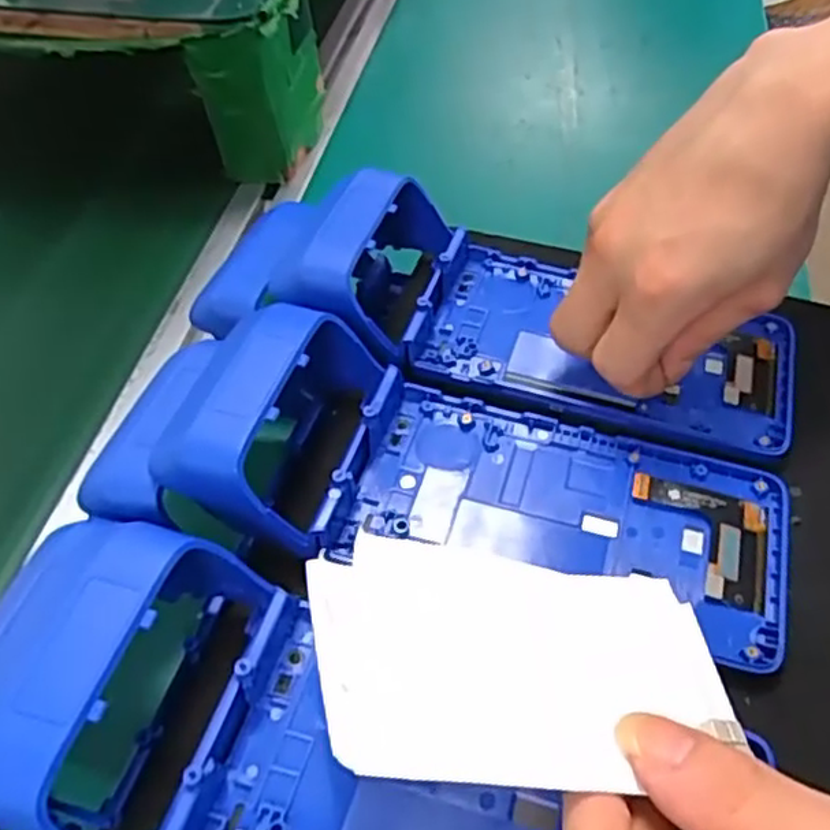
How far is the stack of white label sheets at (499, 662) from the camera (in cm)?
21.7
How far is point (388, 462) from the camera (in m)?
0.273
